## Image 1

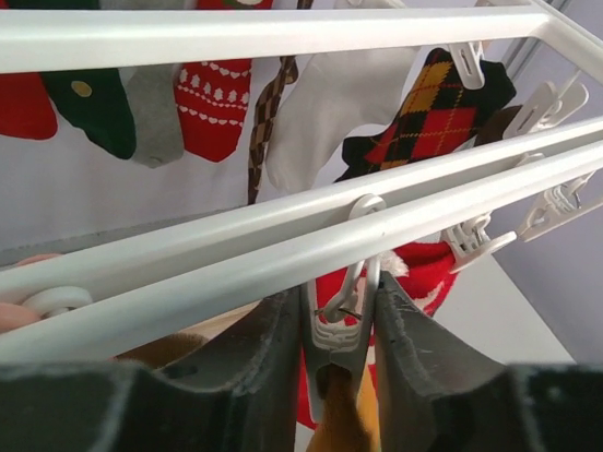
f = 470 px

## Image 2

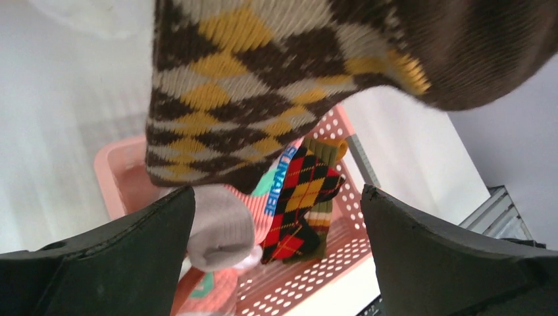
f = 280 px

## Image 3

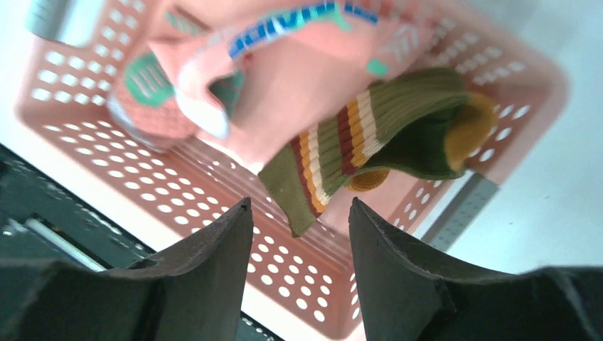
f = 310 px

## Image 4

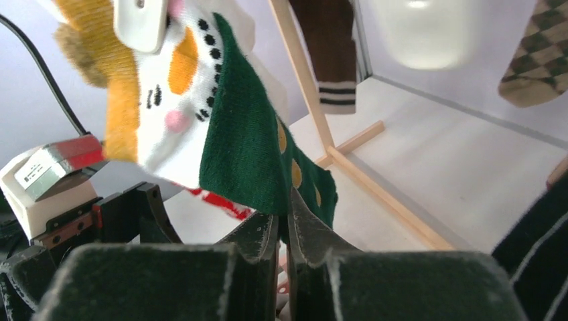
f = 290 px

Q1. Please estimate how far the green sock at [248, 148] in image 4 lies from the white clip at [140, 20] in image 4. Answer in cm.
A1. 5.5

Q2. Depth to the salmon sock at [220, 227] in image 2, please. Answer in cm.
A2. 29.5

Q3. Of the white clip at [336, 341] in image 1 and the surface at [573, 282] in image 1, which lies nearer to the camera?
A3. white clip at [336, 341] in image 1

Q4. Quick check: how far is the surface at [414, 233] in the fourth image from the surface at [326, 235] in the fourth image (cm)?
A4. 40.8

